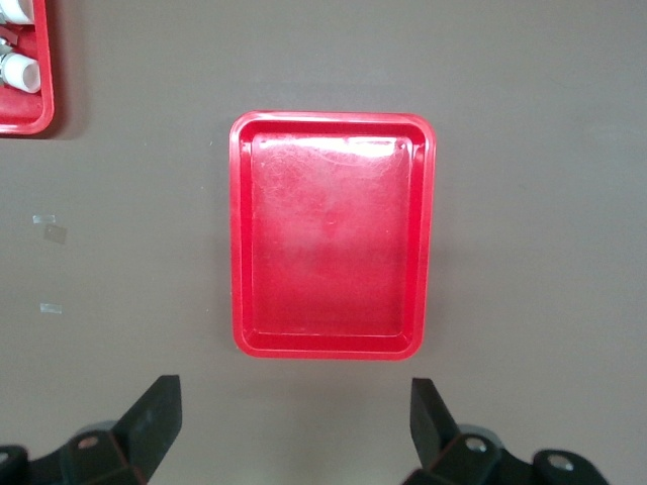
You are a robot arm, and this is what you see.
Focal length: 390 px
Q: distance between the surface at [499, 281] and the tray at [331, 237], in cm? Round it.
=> roughly 25 cm
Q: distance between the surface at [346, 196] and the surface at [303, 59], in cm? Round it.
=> roughly 19 cm
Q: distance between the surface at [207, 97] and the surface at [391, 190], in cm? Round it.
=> roughly 28 cm
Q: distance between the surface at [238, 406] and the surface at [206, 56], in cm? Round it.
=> roughly 50 cm
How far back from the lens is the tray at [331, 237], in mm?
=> Close to 547 mm.
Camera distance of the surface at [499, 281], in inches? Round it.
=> I'd say 22 in.
